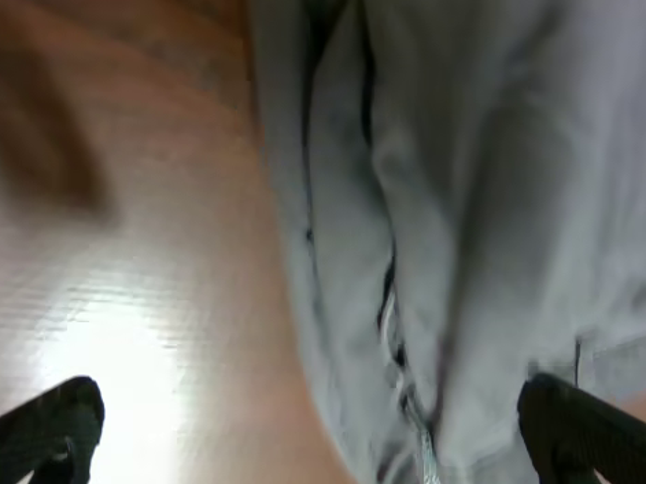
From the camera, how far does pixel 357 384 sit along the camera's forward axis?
0.595ft

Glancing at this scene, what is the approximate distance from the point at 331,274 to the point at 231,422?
68 millimetres

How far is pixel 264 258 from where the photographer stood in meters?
0.146

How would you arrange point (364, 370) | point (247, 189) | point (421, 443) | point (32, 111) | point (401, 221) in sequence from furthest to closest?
point (421, 443) → point (364, 370) → point (401, 221) → point (247, 189) → point (32, 111)

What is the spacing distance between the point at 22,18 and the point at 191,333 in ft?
0.318

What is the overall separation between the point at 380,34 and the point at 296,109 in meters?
0.033

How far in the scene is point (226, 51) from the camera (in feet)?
0.391

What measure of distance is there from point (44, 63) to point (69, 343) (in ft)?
0.255

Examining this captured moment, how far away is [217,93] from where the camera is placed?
0.401 ft

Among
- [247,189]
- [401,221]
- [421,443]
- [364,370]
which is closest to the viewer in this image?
[247,189]

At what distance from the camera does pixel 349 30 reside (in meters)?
0.128

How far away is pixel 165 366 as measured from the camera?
0.146 meters

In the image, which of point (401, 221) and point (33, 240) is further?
point (401, 221)

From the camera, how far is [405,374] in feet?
0.617

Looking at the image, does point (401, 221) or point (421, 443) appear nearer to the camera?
point (401, 221)

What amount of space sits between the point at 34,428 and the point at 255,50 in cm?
10.1

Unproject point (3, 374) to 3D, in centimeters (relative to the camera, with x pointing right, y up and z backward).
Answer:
(-9.3, -3.9, -12.6)

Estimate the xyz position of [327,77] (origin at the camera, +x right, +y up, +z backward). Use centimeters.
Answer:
(0.1, 4.8, -13.1)

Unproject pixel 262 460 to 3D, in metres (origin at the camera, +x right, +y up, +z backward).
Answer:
(-0.024, -0.088, -0.179)

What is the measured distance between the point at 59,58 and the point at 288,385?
0.129 meters

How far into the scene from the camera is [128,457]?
0.153m

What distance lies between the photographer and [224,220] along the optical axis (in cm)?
13.6
